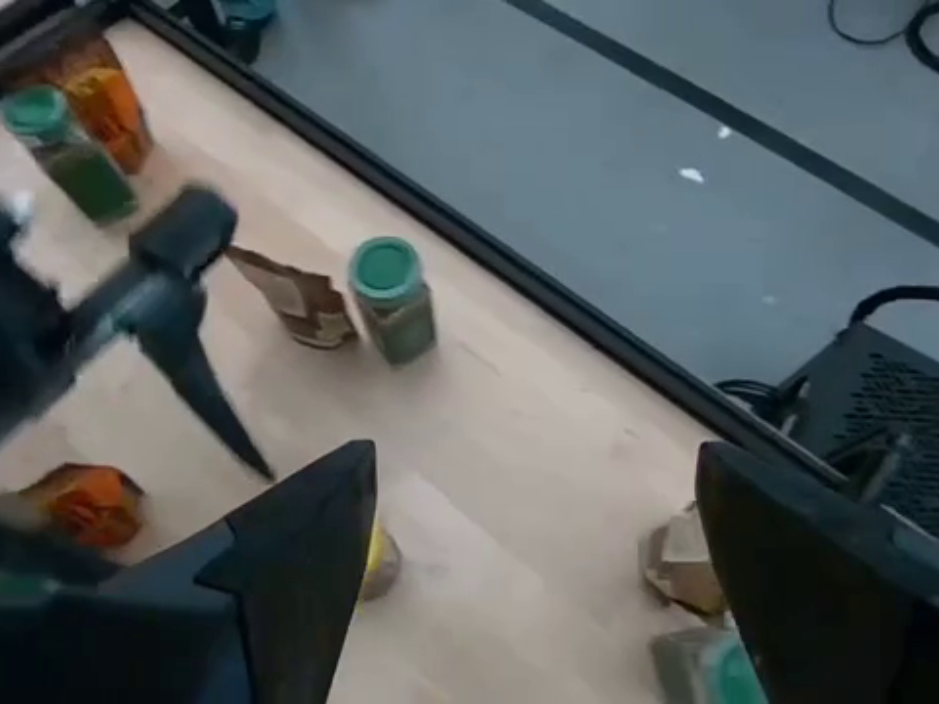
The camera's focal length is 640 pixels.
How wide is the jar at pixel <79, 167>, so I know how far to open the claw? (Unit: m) 0.040 metres
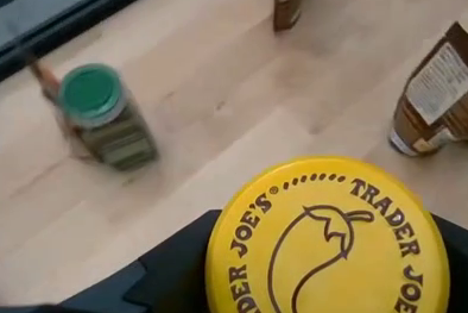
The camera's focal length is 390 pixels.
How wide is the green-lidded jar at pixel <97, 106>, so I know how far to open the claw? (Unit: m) 0.047 metres
